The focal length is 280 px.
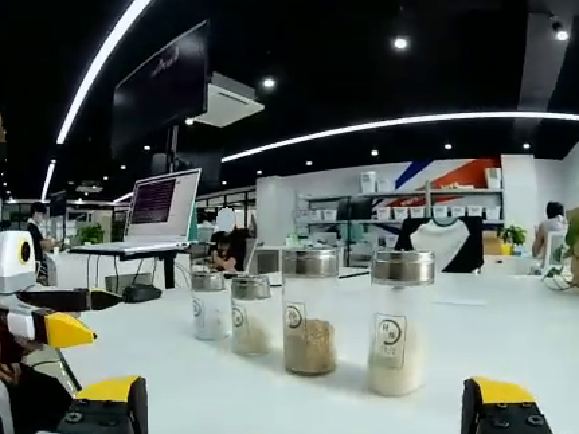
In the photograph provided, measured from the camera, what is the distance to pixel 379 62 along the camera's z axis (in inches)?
116.20

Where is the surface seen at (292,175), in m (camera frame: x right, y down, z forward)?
(0.056, -0.963, 6.503)

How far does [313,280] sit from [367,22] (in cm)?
297.8

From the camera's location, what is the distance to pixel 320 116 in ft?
14.866

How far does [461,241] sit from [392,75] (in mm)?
2933

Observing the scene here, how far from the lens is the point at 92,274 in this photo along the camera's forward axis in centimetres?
168.0

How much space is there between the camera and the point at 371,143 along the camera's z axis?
547.2 centimetres

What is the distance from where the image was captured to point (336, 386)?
0.214 meters

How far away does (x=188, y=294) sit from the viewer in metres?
0.627

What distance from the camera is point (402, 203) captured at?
5.155 metres

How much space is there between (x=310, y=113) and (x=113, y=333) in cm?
456.8

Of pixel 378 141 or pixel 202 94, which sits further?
pixel 378 141

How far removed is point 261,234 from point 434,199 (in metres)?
3.675

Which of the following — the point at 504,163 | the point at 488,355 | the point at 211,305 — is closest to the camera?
the point at 488,355

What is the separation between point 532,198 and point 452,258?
426.1 centimetres

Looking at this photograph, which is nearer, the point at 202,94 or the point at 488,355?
the point at 488,355

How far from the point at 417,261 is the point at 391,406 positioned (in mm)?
117

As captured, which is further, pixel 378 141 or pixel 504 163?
pixel 378 141

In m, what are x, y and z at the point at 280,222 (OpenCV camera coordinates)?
(-0.208, 0.117, 6.284)

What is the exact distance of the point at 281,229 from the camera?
627.0 cm

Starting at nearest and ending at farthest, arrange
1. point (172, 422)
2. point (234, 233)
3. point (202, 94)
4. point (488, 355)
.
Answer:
point (172, 422) < point (488, 355) < point (202, 94) < point (234, 233)

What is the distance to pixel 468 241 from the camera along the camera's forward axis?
40.97 inches

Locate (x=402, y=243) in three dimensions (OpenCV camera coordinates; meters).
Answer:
(0.555, 0.123, 1.317)
